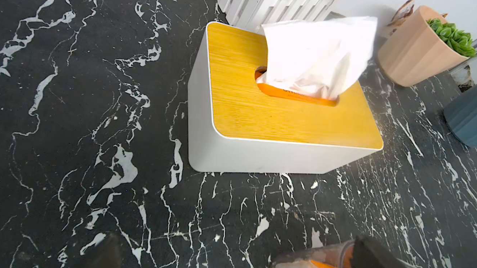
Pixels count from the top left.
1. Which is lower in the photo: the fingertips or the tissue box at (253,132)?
The fingertips.
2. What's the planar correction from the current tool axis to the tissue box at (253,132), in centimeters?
Right: 1.2 centimeters and down: 2.1 centimeters.
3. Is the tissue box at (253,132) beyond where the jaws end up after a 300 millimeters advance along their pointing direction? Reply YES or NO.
NO.
